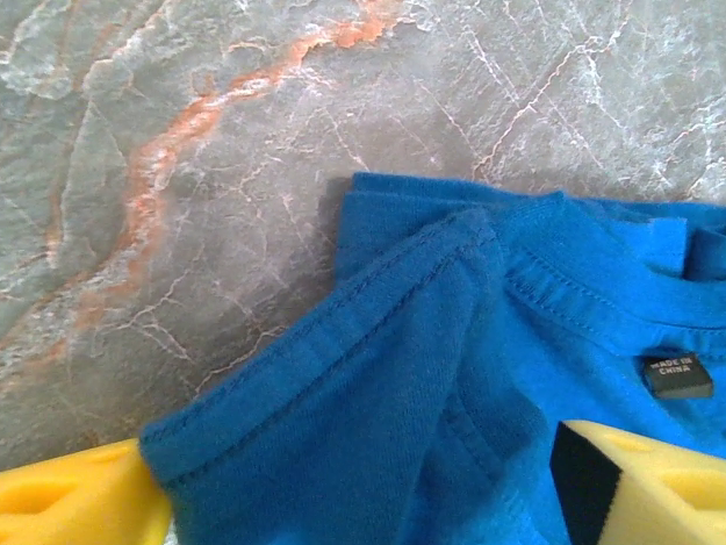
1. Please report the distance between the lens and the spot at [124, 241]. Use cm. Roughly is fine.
9 cm
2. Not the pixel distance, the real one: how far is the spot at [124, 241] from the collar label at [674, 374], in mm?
142 mm
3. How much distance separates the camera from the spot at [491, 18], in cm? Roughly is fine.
12 cm
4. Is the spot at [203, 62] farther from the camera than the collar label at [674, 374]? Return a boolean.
false
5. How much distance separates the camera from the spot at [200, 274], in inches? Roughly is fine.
4 in
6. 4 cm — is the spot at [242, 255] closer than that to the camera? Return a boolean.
false
